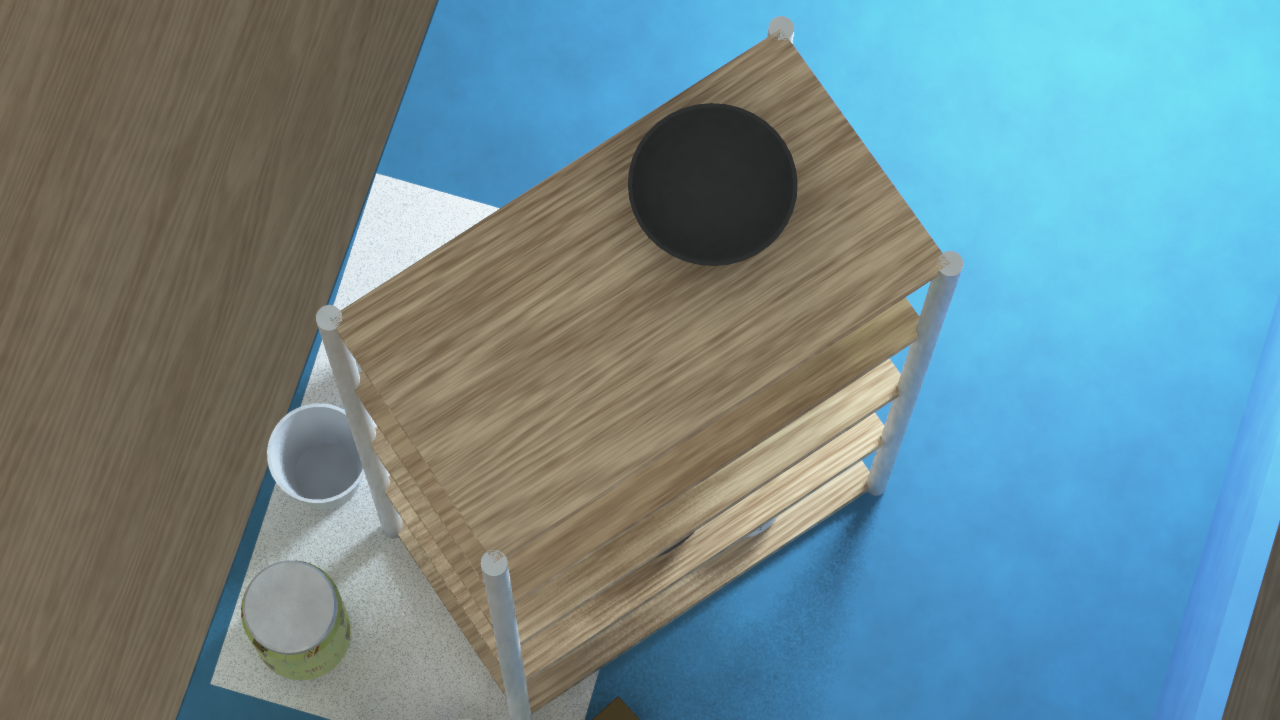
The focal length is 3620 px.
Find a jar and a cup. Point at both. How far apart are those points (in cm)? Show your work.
Jar: at (296, 620), depth ≈ 304.1 cm
Cup: at (315, 456), depth ≈ 320.8 cm
Gap across the image ≈ 13.3 cm
Depth gap = 320.8 - 304.1 = 16.7 cm
Total distance = √(gap across the image² + depth gap²) = √(13.3² + 16.7²) = 21.3 cm
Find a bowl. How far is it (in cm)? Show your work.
Position in the image: (712, 184)
Edges: (628, 184), (797, 184)
Span in the image = 797 - 628 = 169 px
Physical span ≈ 11.6 cm
Distance = focal length × physical span / span in the image = 3620 × 11.6 / 169 = 248.5 cm
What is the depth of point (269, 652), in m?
3.052
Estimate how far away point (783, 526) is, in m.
3.184
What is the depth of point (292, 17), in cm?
404.4
